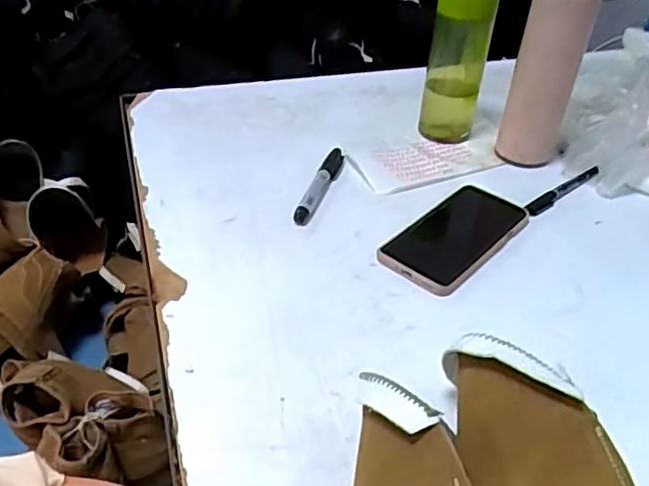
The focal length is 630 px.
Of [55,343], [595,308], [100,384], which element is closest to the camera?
[595,308]

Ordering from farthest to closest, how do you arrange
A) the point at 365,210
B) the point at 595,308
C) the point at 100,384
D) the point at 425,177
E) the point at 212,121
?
the point at 100,384
the point at 212,121
the point at 425,177
the point at 365,210
the point at 595,308

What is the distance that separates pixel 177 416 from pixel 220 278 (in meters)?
0.155

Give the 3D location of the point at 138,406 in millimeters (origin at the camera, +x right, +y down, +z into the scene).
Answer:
(-327, 288, 1092)

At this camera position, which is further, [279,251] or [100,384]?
[100,384]

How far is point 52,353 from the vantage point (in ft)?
4.225

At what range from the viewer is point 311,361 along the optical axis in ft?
1.578

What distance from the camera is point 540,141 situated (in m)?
0.746

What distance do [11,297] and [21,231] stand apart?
7.91 inches

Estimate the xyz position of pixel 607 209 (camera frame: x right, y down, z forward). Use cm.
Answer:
(31.0, -3.7, 69.7)

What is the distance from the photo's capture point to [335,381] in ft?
1.533

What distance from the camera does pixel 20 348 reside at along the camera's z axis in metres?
1.258

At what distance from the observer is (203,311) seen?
51.9cm

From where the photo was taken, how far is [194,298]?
0.535m

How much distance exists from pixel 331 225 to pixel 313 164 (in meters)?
0.093

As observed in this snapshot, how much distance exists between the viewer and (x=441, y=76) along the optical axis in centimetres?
76.7

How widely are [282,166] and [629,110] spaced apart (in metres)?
0.367

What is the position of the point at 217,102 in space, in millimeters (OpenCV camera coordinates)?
(-145, -192, 847)

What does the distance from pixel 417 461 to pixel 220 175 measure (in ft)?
1.429

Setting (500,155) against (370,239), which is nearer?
(370,239)

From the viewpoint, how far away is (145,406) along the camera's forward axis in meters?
1.091

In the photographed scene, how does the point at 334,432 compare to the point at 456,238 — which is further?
the point at 456,238

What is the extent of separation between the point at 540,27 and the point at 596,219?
8.31 inches
